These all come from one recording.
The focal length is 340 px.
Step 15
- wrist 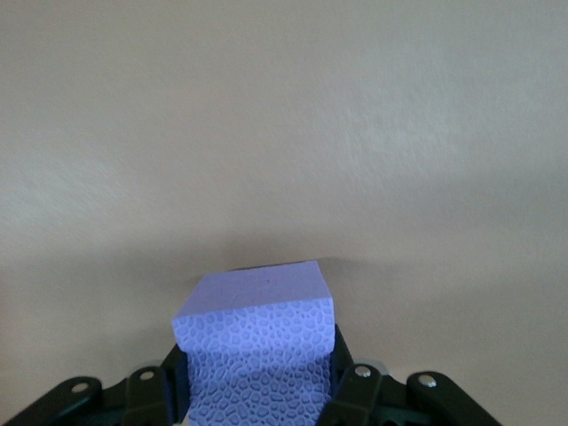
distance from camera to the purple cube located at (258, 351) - 129mm
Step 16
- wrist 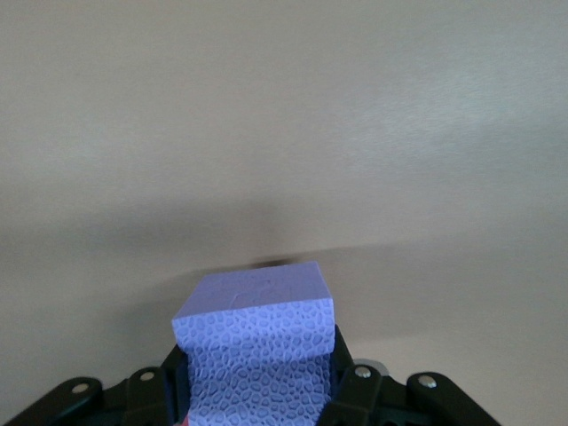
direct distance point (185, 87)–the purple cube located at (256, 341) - 157mm
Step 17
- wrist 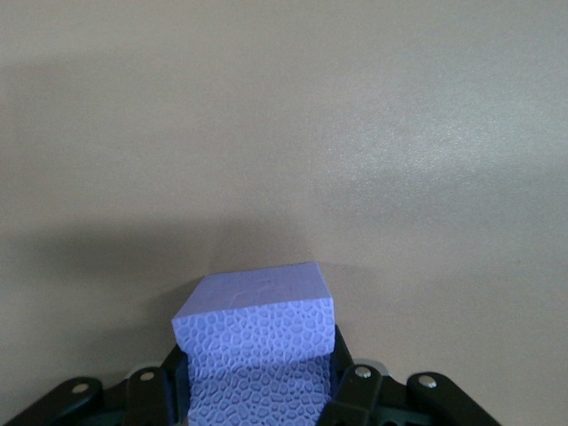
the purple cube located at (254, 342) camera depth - 123mm
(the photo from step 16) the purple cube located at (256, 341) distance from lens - 126mm
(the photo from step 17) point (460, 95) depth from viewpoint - 181mm
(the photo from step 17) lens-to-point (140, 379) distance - 111mm
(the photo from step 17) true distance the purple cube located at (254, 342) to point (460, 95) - 162mm
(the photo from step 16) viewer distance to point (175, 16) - 204mm
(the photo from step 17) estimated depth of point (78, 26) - 179mm
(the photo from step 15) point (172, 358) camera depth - 127mm
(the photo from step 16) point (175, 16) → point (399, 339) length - 243mm
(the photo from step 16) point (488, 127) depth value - 201mm
